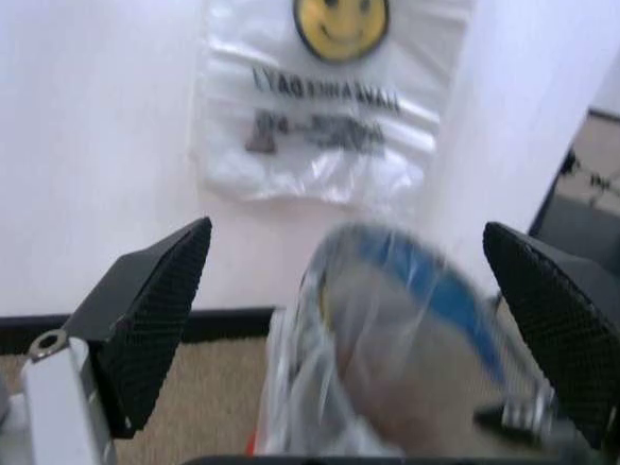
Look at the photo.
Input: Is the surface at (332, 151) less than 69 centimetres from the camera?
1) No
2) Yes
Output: 2
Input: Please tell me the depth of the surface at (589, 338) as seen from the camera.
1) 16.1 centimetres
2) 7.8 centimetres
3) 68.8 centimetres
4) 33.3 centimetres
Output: 2
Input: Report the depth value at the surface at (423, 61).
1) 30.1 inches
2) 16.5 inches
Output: 2
